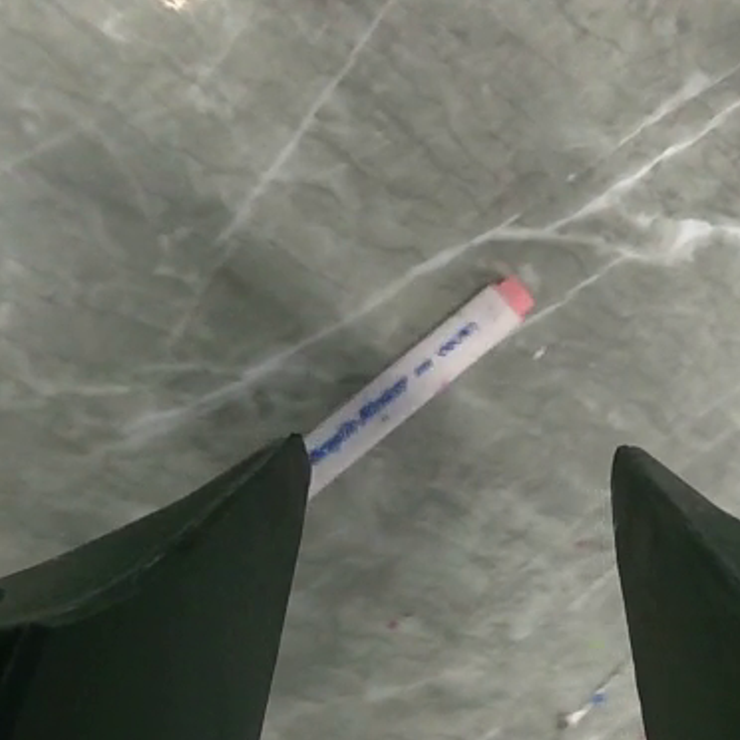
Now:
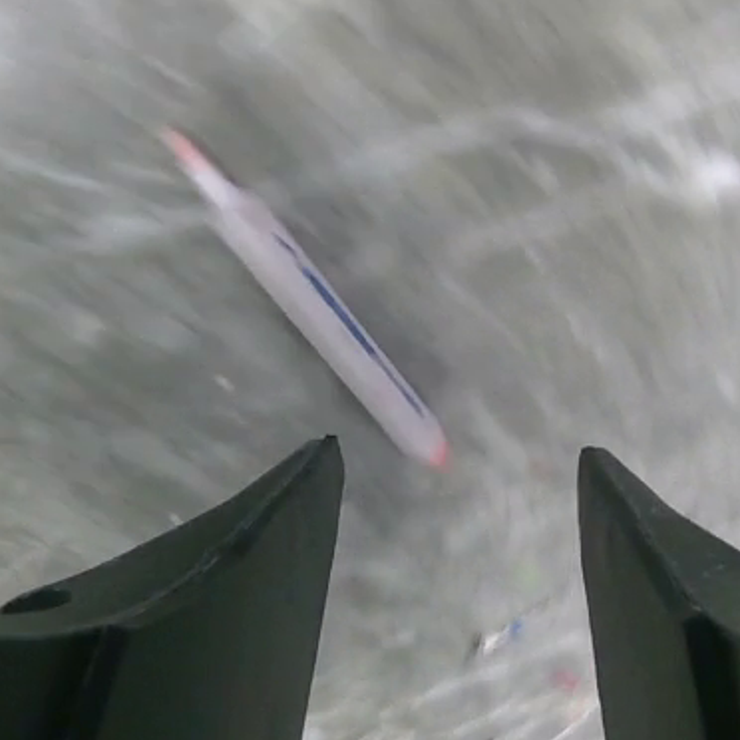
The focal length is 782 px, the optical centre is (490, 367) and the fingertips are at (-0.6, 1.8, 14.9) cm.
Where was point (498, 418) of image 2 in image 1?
[536, 506]
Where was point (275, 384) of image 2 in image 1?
[322, 527]
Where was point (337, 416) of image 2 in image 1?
[383, 539]
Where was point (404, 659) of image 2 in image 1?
out of view
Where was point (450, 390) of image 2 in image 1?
[485, 493]
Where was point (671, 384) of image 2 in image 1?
[690, 433]
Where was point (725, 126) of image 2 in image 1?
[684, 190]
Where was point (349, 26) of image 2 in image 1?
[321, 190]
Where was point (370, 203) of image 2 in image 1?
[375, 342]
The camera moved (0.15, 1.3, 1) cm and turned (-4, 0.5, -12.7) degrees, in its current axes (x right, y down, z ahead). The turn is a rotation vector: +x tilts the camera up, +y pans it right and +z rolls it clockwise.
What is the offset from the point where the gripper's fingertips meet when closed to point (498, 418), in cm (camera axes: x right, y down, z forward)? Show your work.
In image 1: (536, 506)
Lens distortion: small
Without the rotation = (536, 506) rotated by (4, -0.5, 12.7) degrees = (503, 457)
Parallax in y = 457 − 418 = 39 px
Pixels from centre = 457 − 367 = 90 px
Depth = (focal length × move down − pixels from centre × move ahead) ÷ parallax = (782 × 1.3 − 90 × 1) ÷ 39 = (1016.6 − 90) ÷ 39 = 926.6 ÷ 39 = 23.8 cm
Right of the camera = (x − centre x) × depth ÷ focal length = (498 − 490) × 23.8 ÷ 782 = 0.2 cm
Down from the camera = (y − centre y) × depth ÷ focal length = (418 − 367) × 23.8 ÷ 782 = 1.6 cm
From the fingertips = (right, down, depth) − fingertips = (0.2, 1.6, 23.8) − (-0.6, 1.8, 14.9) = (0.8, -0.2, 8.9) cm
Would closing now pinch that exact spot? no
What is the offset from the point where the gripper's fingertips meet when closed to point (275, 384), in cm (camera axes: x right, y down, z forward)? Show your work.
In image 1: (322, 527)
Lens distortion: small
Without the rotation = (322, 527) rotated by (4, -0.5, 12.7) degrees = (292, 430)
Parallax in y = 430 − 384 = 46 px
Pixels from centre = 430 − 367 = 63 px
Depth = (focal length × move down − pixels from centre × move ahead) ÷ parallax = (782 × 1.3 − 63 × 1) ÷ 46 = (1016.6 − 63) ÷ 46 = 953.6 ÷ 46 = 20.7 cm
Right of the camera = (x − centre x) × depth ÷ focal length = (275 − 490) × 20.7 ÷ 782 = -5.7 cm
Down from the camera = (y − centre y) × depth ÷ focal length = (384 − 367) × 20.7 ÷ 782 = 0.4 cm
From the fingertips = (right, down, depth) − fingertips = (-5.7, 0.4, 20.7) − (-0.6, 1.8, 14.9) = (-5.1, -1.4, 5.8) cm
Would closing now pinch that exact spot? no
